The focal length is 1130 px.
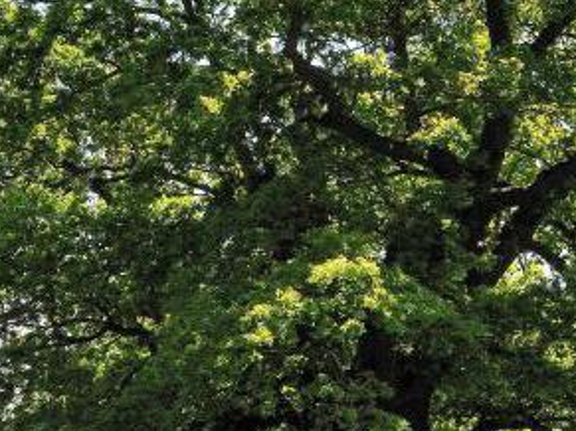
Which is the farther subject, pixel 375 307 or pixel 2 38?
pixel 2 38

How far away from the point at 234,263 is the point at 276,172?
280 centimetres

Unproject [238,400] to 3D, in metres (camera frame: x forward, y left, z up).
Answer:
(19.08, 0.80, -3.02)

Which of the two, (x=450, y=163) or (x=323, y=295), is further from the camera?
(x=450, y=163)

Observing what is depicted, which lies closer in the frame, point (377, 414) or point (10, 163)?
point (377, 414)

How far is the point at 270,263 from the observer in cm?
2014

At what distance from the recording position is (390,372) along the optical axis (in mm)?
21726

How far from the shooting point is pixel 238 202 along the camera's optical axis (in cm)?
2061

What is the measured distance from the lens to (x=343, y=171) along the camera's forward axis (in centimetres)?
2091

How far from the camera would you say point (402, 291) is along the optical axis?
18211mm

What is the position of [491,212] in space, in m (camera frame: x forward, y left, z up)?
(22.52, -4.08, 0.05)

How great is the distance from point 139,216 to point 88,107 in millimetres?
2332

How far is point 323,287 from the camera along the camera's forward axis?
56.7ft

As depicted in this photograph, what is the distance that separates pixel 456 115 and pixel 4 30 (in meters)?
8.50

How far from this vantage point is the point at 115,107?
20.2 metres

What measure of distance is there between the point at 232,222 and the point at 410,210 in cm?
321

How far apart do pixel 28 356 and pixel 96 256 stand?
2.55 meters

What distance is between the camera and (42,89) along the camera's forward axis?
21400 mm

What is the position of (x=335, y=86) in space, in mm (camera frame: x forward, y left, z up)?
(20391, -858, 2348)

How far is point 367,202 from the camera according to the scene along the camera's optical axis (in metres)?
20.6

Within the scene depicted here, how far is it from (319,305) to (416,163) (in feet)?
18.7
